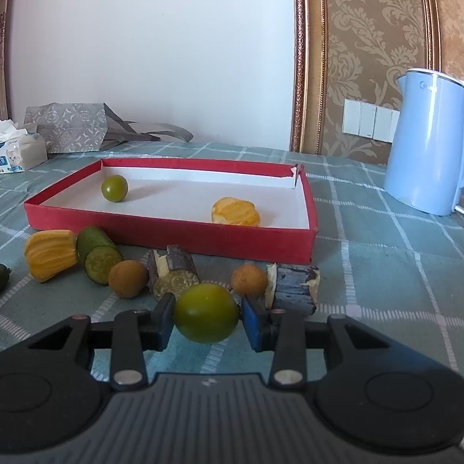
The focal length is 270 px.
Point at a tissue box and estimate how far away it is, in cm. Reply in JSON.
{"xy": [19, 154], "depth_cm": 49.4}
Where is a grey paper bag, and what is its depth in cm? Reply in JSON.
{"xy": [68, 126], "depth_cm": 58.1}
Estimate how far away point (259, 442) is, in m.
0.036
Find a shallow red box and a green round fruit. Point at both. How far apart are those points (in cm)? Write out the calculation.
Shallow red box: pixel (166, 205), depth ≈ 33.1 cm
Green round fruit: pixel (205, 311), depth ≈ 12.3 cm
Offset in the image plane ≈ 8.4 cm
Depth offset = 33.1 - 12.3 = 20.8 cm
Distance = √(offset in the image plane² + depth offset²) = √(8.4² + 20.8²) = 22.4 cm
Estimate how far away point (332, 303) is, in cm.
19.0
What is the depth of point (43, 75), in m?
0.860
